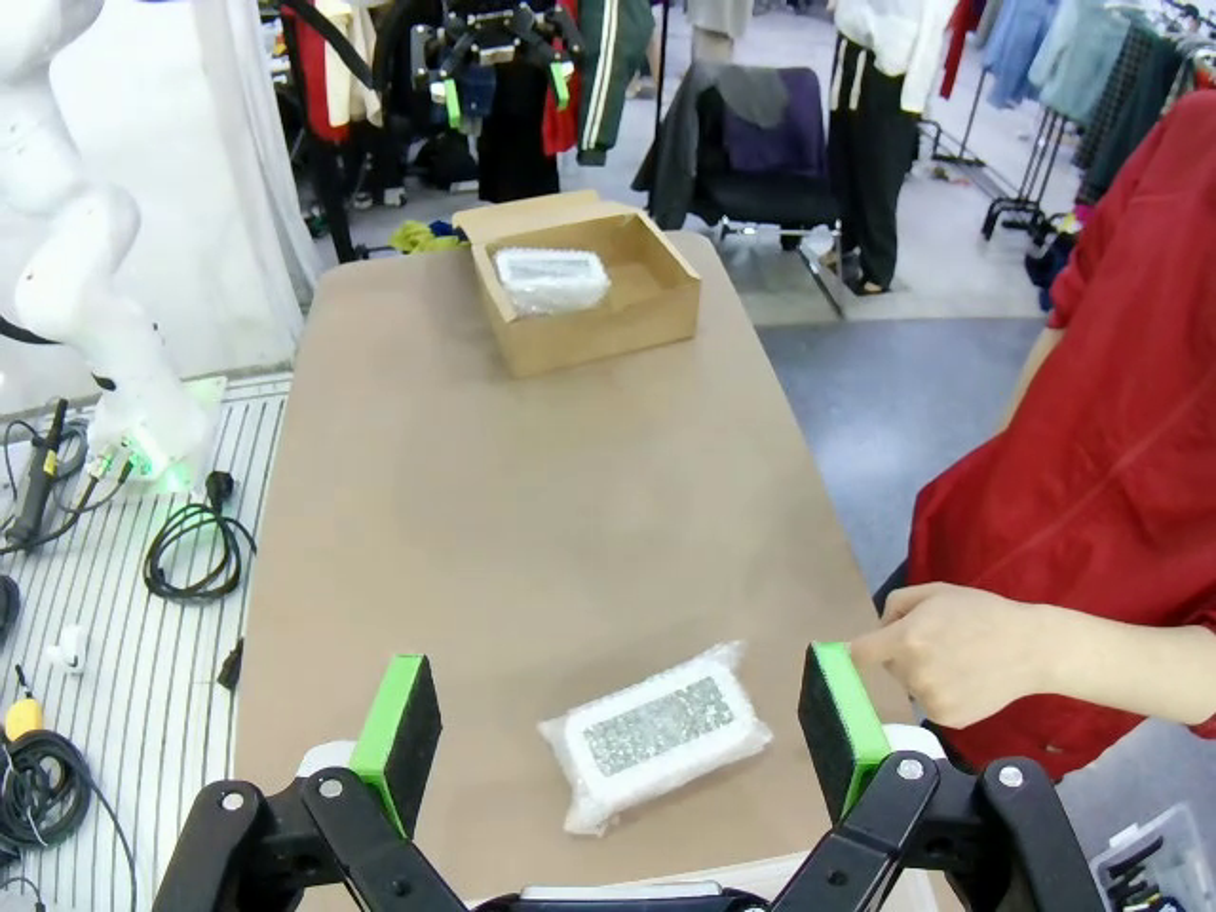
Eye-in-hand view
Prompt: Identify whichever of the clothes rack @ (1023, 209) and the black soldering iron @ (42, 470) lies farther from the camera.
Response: Comparing how far the clothes rack @ (1023, 209) and the black soldering iron @ (42, 470) are from the camera, the farther is the clothes rack.

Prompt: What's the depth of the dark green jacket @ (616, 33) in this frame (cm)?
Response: The depth of the dark green jacket @ (616, 33) is 148.7 cm.

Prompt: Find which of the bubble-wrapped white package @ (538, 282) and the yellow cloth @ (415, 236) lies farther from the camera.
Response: For the bubble-wrapped white package @ (538, 282) versus the yellow cloth @ (415, 236), the deeper object is the yellow cloth.

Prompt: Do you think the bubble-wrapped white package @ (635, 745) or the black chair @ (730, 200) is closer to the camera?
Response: Of the bubble-wrapped white package @ (635, 745) and the black chair @ (730, 200), the one in front from the camera's view is the bubble-wrapped white package.

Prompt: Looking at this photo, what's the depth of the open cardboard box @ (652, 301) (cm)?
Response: The open cardboard box @ (652, 301) is at a depth of 79.5 cm.

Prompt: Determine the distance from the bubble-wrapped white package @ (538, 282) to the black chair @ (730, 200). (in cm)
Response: The segment joining the bubble-wrapped white package @ (538, 282) and the black chair @ (730, 200) has a length of 153.0 cm.

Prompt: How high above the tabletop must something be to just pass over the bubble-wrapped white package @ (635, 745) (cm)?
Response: The top of the bubble-wrapped white package @ (635, 745) is 5.7 cm above the tabletop.

